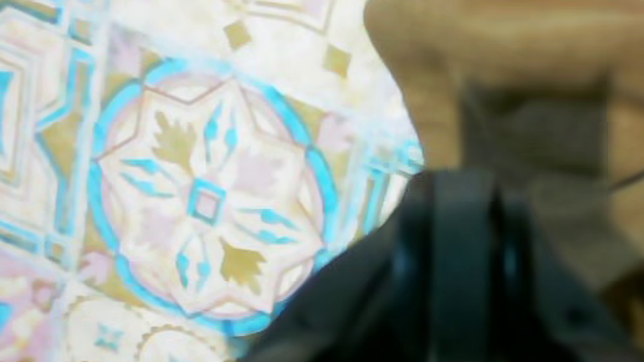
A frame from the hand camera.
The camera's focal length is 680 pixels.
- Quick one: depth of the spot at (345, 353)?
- 83 millimeters
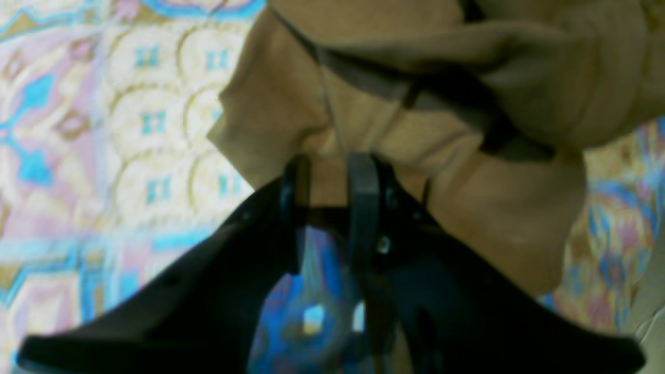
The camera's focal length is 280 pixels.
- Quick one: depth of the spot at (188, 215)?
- 119 millimeters
